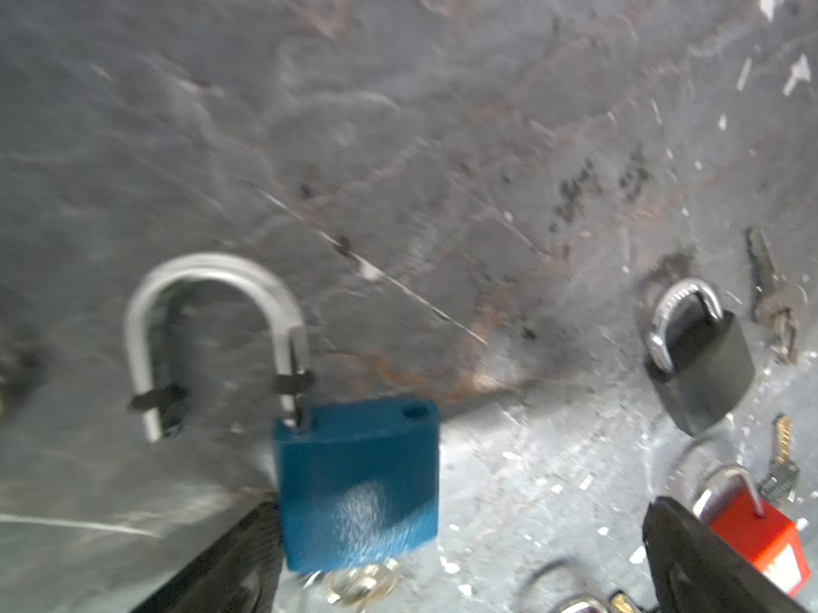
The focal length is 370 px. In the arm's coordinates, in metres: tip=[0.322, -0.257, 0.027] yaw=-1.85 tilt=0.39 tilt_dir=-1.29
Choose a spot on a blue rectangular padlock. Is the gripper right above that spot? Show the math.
Blue rectangular padlock: pixel (357, 483)
Where the gripper would land: (442, 482)
Gap right in the image ≈ -0.024 m
Gap up in the image ≈ 0.017 m
Image right, in the arm's axes = (cos(yaw), sin(yaw)) = (cos(-1.85), sin(-1.85)) = (-0.276, -0.961)
Image up, in the arm's axes = (-sin(yaw), cos(yaw)) = (0.961, -0.276)
Move = gap right × image right + gap up × image up = -0.024 × (-0.276, -0.961) + 0.017 × (0.961, -0.276) = (0.023, 0.018) m
Target = tip + move = (0.322, -0.257) + (0.023, 0.018) = (0.345, -0.239) m
Length of the move = √(0.023² + 0.018²) = 0.029 m
Lined up (within 0.02 m)? 0.029 ≥ 0.02, so no
